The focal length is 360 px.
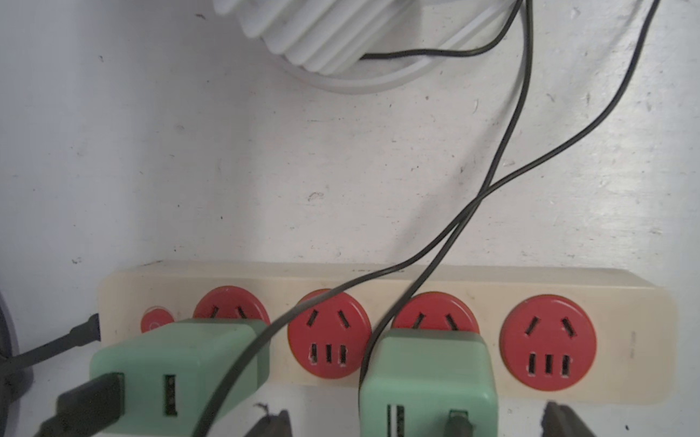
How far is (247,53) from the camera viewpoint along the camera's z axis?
18.0cm

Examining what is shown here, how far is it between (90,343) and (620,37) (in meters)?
0.306

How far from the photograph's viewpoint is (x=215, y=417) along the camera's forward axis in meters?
0.126

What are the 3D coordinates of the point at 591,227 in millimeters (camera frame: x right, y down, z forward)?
(110, 4, 158)

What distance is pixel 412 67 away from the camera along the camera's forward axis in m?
0.165

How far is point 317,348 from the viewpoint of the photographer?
0.158 metres

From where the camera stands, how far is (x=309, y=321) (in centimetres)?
15.8

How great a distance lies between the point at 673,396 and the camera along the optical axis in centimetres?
16.0

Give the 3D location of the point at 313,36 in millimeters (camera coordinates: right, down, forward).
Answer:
(-9, -44, 94)

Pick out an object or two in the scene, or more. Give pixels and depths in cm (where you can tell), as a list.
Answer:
- small button (157, 320)
- green charger (427, 406): 10.3 cm

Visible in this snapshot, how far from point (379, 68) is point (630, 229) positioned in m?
0.132

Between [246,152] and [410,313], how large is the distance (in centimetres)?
10.9

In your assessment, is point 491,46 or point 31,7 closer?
point 491,46

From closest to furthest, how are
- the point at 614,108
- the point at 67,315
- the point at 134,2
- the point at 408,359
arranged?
the point at 408,359, the point at 614,108, the point at 134,2, the point at 67,315

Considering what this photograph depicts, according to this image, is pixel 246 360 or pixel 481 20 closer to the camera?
pixel 246 360

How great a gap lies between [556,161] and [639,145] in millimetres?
35

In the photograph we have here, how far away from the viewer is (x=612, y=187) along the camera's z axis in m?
0.154

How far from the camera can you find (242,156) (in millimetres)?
187
